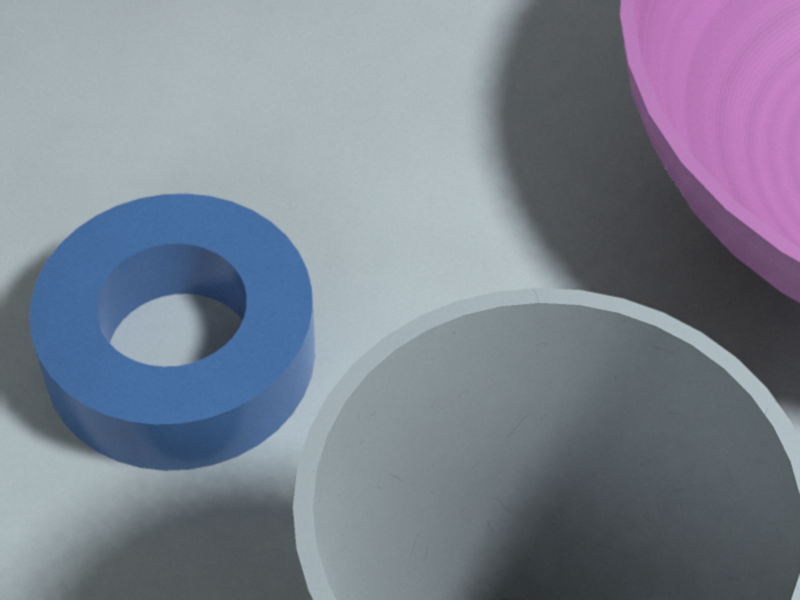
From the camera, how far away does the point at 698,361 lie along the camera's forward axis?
11.01 inches

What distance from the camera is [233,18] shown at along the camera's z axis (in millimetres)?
443

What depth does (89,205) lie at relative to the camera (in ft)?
1.34

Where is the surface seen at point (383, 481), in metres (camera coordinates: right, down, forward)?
(-0.003, 0.031, 0.296)

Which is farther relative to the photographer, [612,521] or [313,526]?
[612,521]

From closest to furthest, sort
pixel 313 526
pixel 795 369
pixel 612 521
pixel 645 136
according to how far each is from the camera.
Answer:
1. pixel 313 526
2. pixel 612 521
3. pixel 795 369
4. pixel 645 136

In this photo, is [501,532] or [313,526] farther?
[501,532]

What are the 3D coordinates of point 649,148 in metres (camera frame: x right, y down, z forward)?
(0.061, -0.037, 0.419)

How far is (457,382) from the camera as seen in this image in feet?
0.96

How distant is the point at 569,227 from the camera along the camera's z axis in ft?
1.33

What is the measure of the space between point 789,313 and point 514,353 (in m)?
0.12

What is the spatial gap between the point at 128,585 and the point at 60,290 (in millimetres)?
65

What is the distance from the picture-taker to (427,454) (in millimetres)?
303

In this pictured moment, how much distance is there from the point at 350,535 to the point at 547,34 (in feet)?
0.63

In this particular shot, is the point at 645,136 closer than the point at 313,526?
No

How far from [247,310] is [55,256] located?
0.04 meters

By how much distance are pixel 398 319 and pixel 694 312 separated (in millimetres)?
67

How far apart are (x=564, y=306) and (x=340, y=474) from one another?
0.05 meters

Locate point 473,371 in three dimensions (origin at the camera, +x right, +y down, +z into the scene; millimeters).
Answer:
(12, 12, 293)

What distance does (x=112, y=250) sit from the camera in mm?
376

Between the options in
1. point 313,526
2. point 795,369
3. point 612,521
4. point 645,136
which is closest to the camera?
point 313,526

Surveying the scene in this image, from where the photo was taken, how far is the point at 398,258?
0.40 metres

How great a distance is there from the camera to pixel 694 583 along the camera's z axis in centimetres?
30.6
